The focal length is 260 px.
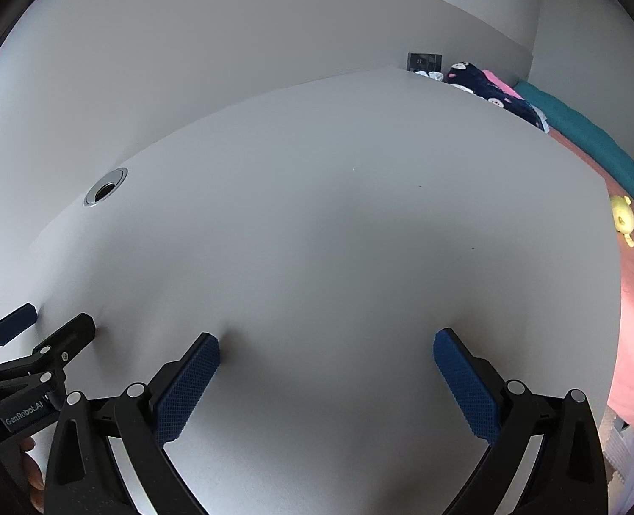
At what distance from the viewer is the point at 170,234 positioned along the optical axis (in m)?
0.160

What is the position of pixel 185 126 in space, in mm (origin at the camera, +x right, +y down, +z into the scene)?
(-172, -171, 278)

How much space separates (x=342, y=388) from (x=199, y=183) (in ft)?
0.600

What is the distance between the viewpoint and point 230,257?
0.146 meters

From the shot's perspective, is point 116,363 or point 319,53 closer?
point 116,363

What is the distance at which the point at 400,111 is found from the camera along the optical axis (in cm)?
27.1

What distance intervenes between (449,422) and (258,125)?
300 millimetres

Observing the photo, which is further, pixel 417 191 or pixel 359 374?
pixel 417 191

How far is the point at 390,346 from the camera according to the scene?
0.366 ft

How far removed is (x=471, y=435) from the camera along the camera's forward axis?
3.19 inches

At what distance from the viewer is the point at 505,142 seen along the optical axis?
0.785ft

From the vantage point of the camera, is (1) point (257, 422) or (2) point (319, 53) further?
(2) point (319, 53)

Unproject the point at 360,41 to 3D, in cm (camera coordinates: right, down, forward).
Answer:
(7.5, -39.7, 35.1)

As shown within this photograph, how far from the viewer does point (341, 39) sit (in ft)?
1.083

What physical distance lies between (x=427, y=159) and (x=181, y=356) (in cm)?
23.2

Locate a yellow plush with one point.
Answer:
(622, 219)

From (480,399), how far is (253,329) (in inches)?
3.98

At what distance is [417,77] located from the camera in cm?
40.0

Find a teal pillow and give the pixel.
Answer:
(588, 141)
